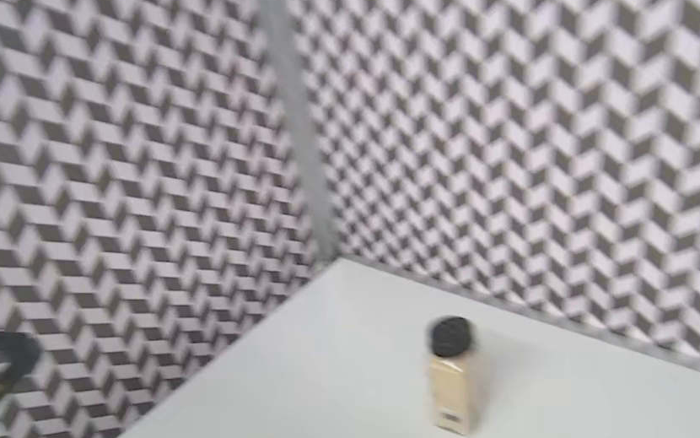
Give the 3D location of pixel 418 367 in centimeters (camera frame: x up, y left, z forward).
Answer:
(-15.6, -7.7, 60.6)

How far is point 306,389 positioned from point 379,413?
0.094 metres

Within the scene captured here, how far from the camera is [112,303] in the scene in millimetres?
671

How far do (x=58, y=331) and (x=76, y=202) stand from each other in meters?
0.137

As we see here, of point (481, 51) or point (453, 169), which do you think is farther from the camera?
point (453, 169)

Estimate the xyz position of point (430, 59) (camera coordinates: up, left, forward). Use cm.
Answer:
(14.7, -8.5, 62.5)

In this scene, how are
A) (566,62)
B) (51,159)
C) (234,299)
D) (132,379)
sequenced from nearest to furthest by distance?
(566,62), (51,159), (132,379), (234,299)

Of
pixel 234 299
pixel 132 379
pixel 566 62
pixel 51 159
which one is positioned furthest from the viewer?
pixel 234 299

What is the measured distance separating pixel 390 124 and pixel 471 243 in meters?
0.162

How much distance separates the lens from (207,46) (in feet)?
2.408

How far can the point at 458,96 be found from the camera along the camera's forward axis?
0.621 m

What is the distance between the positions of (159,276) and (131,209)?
8.8 cm

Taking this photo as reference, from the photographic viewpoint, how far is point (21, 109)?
0.578 meters

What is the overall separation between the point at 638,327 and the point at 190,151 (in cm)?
55.1

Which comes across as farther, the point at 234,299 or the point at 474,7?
the point at 234,299

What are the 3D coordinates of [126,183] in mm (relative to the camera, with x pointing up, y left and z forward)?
(33, 256, 671)

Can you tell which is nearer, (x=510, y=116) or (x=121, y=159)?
(x=510, y=116)

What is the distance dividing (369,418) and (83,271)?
0.361 meters

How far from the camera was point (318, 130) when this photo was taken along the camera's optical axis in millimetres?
786

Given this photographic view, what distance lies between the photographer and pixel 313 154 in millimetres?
811

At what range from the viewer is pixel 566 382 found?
54.7cm

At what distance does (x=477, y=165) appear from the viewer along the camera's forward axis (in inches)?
25.17

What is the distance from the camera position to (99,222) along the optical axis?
2.128ft
